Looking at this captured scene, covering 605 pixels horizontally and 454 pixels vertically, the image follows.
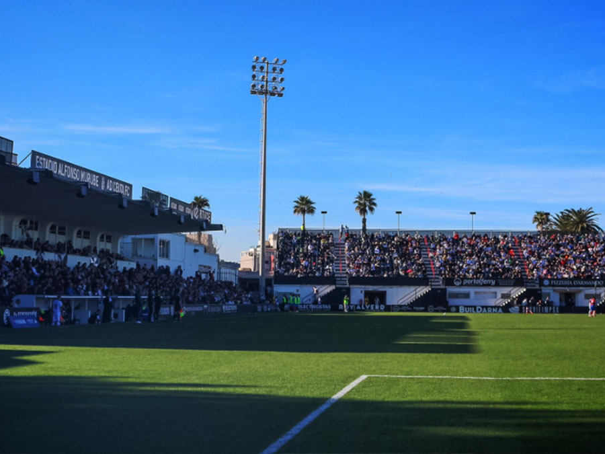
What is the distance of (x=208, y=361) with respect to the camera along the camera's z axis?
15275 millimetres

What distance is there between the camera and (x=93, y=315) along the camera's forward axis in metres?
36.8

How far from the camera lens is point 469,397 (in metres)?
10.2

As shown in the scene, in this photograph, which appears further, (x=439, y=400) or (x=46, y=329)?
(x=46, y=329)

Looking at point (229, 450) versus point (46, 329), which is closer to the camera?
point (229, 450)

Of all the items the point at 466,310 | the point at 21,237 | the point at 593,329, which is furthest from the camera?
the point at 466,310

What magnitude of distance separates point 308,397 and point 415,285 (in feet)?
219

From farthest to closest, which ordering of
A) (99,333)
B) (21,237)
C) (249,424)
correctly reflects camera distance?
(21,237), (99,333), (249,424)

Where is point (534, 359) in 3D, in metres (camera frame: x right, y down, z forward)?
(5.24, 2.99, 16.54)

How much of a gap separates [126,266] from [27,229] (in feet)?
32.3

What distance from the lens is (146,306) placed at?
4354 cm

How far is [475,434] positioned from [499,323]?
109 feet

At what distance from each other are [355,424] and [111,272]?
3811cm

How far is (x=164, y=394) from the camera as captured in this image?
10290 millimetres

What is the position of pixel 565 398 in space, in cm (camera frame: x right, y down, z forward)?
(365, 238, 1017)

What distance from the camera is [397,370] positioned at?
13523 millimetres

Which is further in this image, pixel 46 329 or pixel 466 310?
pixel 466 310

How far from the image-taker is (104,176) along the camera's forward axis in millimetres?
39643

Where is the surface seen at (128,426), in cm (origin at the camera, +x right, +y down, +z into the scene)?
(-188, 216, 794)

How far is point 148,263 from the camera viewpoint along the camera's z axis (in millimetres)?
63655

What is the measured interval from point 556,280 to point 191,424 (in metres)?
71.8

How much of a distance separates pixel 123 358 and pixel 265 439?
9.16 m

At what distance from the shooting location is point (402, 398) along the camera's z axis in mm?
10025
